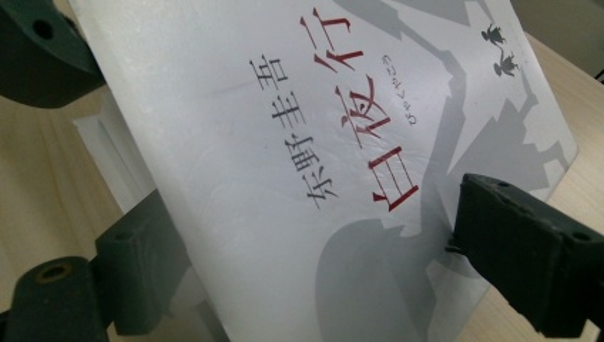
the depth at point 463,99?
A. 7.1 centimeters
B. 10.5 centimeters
B. 10.5 centimeters

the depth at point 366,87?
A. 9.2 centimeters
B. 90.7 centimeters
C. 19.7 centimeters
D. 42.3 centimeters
A. 9.2 centimeters

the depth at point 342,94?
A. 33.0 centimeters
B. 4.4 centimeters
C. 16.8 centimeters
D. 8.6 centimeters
D. 8.6 centimeters

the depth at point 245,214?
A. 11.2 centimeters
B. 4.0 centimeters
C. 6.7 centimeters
C. 6.7 centimeters

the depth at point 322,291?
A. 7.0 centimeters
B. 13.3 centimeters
A. 7.0 centimeters

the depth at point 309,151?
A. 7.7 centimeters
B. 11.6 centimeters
A. 7.7 centimeters

